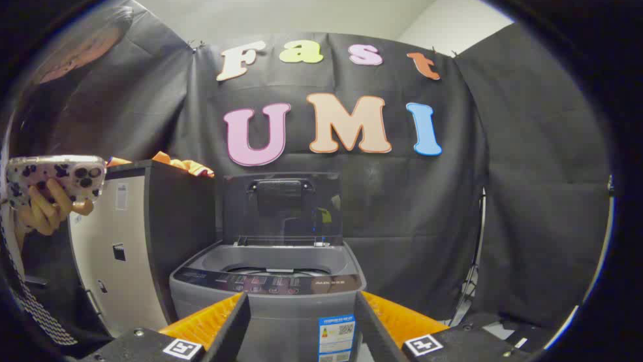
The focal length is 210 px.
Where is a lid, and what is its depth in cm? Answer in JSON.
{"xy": [282, 206], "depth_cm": 59.0}
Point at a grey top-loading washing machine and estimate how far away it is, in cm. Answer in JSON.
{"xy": [282, 258], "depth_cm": 56.7}
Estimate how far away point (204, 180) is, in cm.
54.7
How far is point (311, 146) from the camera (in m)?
0.82
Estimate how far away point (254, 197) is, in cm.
59.1
